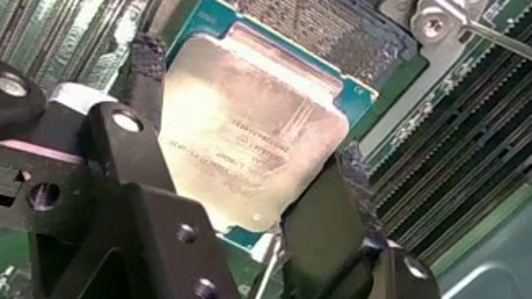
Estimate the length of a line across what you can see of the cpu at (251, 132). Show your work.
Physical span ~ 4.2 cm
Edges: (163, 78), (317, 173)
Apparent span = sqrt((317 - 163)**2 + (173 - 78)**2) = 181 px
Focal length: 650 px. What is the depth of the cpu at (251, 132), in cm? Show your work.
Depth = focal length * physical span / apparent span = 650 * 4.2 / 181 = 15.1 cm
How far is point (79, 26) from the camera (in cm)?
17.0
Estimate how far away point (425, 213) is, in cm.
20.2
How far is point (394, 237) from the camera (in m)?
0.208
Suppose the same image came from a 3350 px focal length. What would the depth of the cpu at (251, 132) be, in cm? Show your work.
Depth = focal length * physical span / apparent span = 3350 * 4.2 / 181 = 77.7 cm
